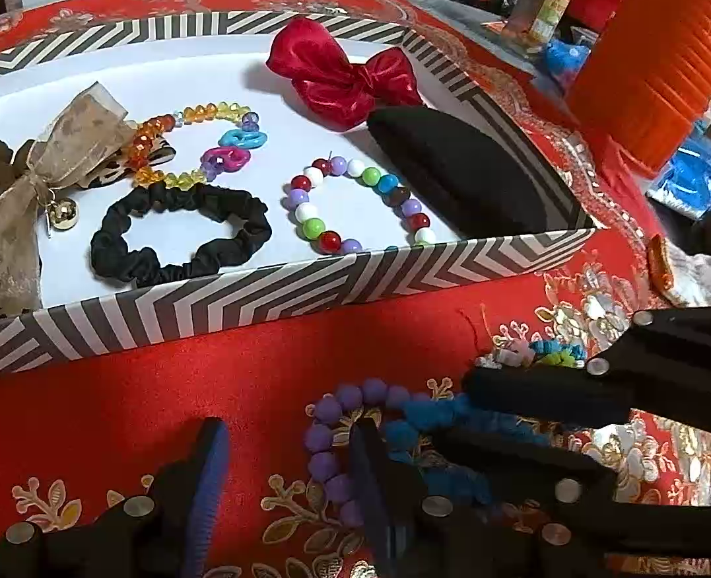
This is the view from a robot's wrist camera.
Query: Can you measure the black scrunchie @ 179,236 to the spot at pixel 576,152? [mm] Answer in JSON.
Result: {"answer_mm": 343}
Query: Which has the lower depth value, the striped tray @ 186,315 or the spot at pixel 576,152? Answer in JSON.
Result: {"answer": "striped tray @ 186,315"}
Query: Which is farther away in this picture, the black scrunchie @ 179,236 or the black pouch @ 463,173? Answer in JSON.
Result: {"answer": "black pouch"}
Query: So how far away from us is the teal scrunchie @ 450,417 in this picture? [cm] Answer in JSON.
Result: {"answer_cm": 13.4}
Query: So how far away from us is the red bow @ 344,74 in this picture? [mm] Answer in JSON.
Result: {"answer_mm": 231}
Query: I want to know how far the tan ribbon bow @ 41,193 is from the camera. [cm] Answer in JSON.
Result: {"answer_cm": 12.3}
